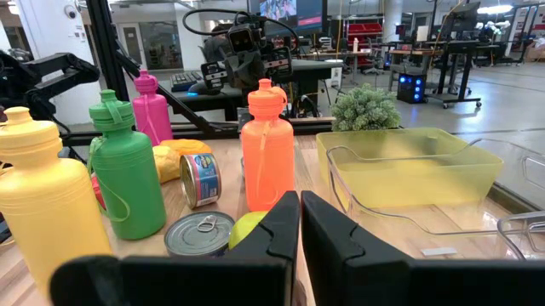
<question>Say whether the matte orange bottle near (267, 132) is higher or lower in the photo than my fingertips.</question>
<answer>higher</answer>
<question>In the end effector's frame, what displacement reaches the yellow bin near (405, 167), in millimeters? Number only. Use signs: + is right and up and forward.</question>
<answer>180, -100, 270</answer>
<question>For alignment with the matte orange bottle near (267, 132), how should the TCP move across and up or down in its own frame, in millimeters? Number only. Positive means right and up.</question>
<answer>-17, -36</answer>
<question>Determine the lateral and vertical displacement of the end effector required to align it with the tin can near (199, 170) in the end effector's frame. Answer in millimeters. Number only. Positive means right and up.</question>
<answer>-119, -110</answer>
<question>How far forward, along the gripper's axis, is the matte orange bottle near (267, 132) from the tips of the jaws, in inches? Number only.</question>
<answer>8.9</answer>
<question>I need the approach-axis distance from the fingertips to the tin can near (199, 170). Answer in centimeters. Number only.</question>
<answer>28.0</answer>
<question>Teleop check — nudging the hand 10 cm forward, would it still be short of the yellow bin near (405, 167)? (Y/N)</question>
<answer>Y</answer>
